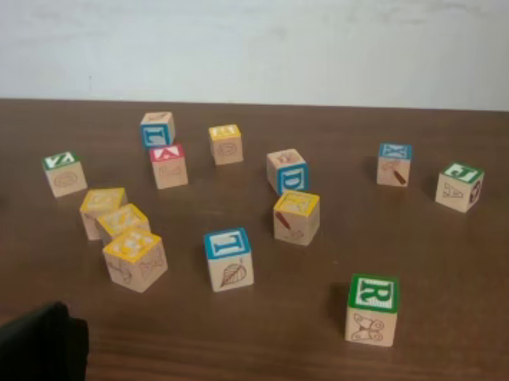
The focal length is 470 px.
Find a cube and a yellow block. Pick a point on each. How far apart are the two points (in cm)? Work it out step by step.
Cube: pixel (459, 185), depth ≈ 42.2 cm
Yellow block: pixel (297, 202), depth ≈ 38.1 cm
Difference across the image ≈ 14.7 cm
Depth difference = 42.2 - 38.1 = 4.1 cm
Straight-line distance = √(difference across the image² + depth difference²) = √(14.7² + 4.1²) = 15.3 cm
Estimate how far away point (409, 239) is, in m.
0.391
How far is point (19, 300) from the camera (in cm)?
33.3
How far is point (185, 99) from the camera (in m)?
0.656
